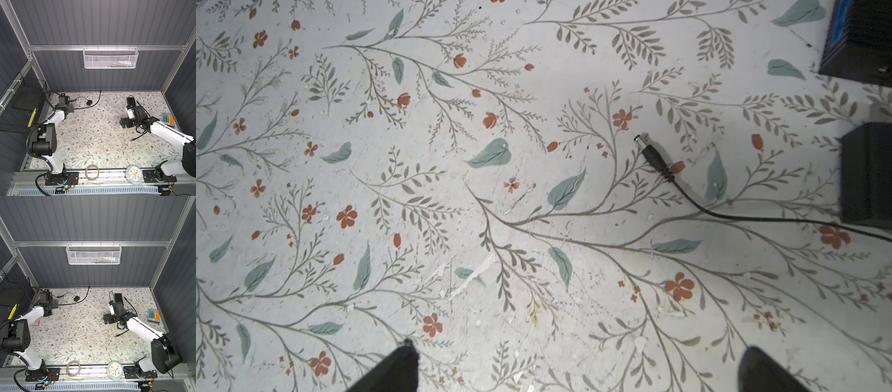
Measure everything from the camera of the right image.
how far should the hand go to the side and up or down to be in front of the small barrel plug at <651, 155>
In inches, please. No need to be exact. Reply in plain English.
Answer:
Pointing the fingers straight at the small barrel plug at <651, 155> calls for a shift of 2 in right and 0 in up.
What is the depth gap between the gripper fingertips and the small barrel plug at <651, 155>, along the approach direction only (inches)? No need to be exact. Reply in plain English.
Answer:
The approach-axis offset between the TCP and the small barrel plug at <651, 155> is 5 in.
